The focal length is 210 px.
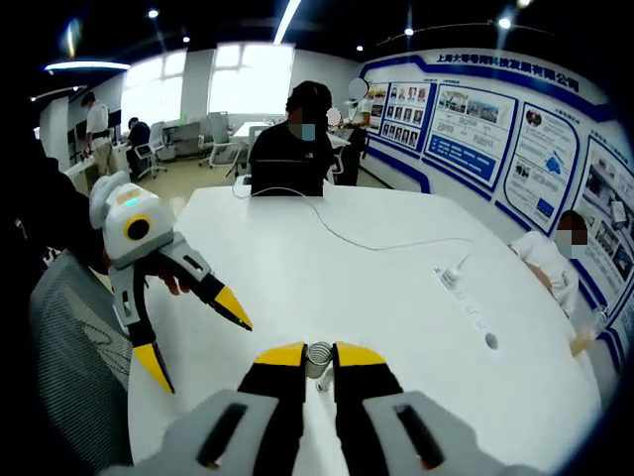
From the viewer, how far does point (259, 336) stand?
0.253 m

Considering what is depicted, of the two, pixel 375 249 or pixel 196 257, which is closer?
pixel 196 257

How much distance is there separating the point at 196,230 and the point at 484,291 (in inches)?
27.85

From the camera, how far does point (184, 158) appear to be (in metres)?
3.517

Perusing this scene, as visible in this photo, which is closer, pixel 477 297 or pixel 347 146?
pixel 477 297

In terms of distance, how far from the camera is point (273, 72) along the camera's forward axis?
3.150m

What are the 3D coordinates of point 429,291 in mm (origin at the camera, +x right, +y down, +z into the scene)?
(217, 92, 370)

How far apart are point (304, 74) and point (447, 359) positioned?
497.0 cm

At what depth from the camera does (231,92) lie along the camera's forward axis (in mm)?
3141

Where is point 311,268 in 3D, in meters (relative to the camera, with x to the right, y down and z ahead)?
(-0.017, 0.042, 0.380)

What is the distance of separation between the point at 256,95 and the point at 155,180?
2.621 m

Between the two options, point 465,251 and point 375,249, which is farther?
point 465,251

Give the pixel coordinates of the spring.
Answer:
[319, 360]

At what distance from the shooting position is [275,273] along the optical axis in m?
0.356

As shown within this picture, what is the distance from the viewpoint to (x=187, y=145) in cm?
322.4

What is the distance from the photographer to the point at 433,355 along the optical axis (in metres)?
0.254

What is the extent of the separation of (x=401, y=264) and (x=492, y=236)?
642mm

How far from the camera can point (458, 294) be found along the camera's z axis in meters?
0.372
